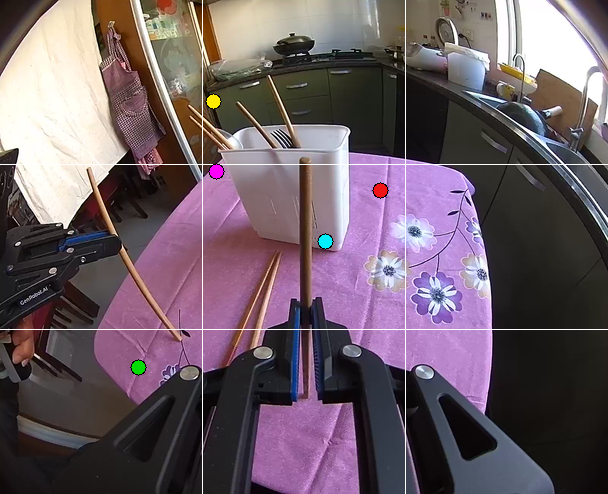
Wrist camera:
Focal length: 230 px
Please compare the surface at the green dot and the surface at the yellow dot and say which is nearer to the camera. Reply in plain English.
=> Should be the surface at the green dot.
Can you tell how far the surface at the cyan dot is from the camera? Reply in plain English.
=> Approximately 0.311 m.
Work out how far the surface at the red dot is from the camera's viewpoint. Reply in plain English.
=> About 0.394 m.
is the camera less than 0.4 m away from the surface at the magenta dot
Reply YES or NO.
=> NO.
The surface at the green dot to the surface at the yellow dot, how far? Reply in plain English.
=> approx 1.808 m
